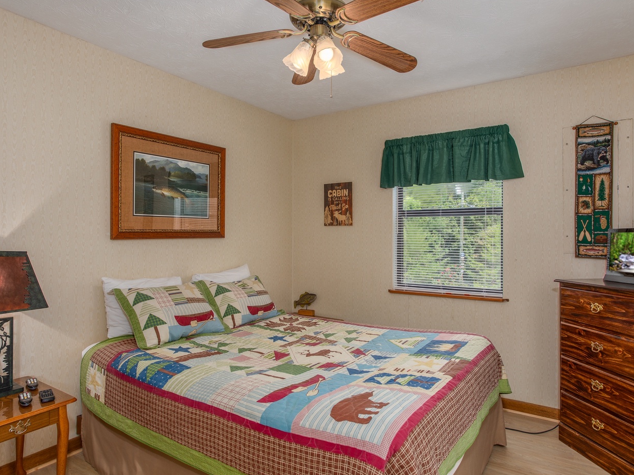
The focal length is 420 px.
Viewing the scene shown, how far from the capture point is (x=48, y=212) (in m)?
2.57

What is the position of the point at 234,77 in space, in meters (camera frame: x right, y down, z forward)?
(-0.65, -1.26, 3.32)

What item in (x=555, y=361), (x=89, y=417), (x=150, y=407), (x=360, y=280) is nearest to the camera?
(x=150, y=407)

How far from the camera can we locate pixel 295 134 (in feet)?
14.9

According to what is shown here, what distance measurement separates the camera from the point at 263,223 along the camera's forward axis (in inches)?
164

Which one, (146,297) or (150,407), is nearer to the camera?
(150,407)

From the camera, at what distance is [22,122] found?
2.47 m

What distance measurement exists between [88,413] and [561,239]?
3.46 m

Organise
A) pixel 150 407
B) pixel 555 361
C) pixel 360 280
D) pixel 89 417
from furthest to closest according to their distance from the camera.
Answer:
pixel 360 280, pixel 555 361, pixel 89 417, pixel 150 407

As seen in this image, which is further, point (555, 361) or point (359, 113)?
point (359, 113)

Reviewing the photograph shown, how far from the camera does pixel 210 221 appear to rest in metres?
3.55

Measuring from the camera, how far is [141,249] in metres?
3.08

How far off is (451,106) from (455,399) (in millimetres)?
2556

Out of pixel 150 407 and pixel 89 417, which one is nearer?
pixel 150 407

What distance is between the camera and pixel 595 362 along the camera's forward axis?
2.53 metres

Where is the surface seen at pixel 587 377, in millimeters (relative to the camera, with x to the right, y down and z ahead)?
(1692, 878, 2575)

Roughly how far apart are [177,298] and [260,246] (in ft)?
4.64

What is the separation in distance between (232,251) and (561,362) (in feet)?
8.94

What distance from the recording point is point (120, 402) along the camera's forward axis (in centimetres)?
226

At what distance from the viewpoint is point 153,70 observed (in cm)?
316

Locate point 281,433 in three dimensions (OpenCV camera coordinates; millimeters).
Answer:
(-137, 756, 1590)

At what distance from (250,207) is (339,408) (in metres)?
2.66

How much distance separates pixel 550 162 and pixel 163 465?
10.7 ft
